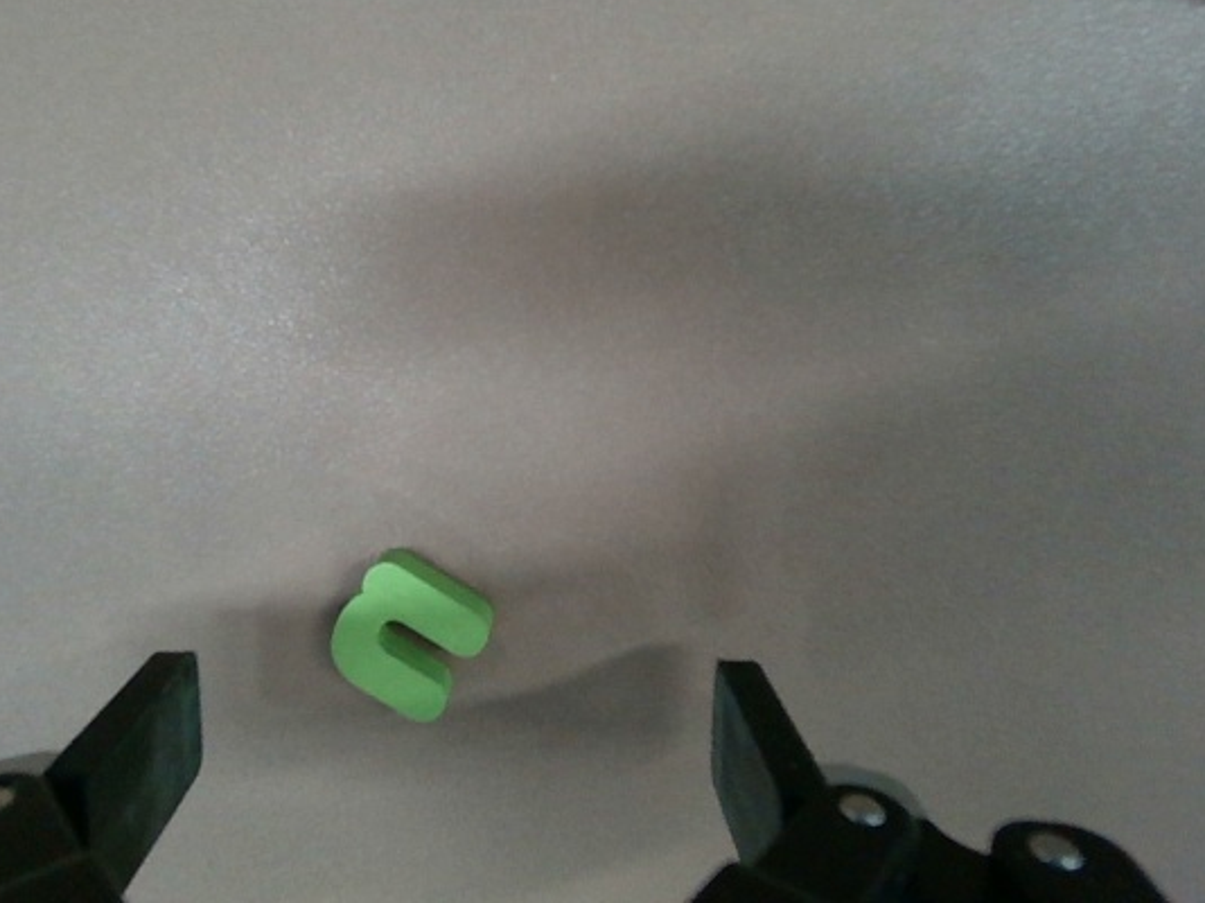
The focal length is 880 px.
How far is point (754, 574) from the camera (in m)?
0.156
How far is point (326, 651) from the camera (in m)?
0.162
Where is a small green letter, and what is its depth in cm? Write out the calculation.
Location: (407, 592)
Endpoints: (371, 693), (447, 576)
Size in the image = √((447 − 371)² + (693 − 576)²) = 140 px
Actual size ≈ 2.5 cm
Depth = focal length × actual size / size in the image = 880 × 2.5 / 140 = 15.7 cm
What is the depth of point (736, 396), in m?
0.153
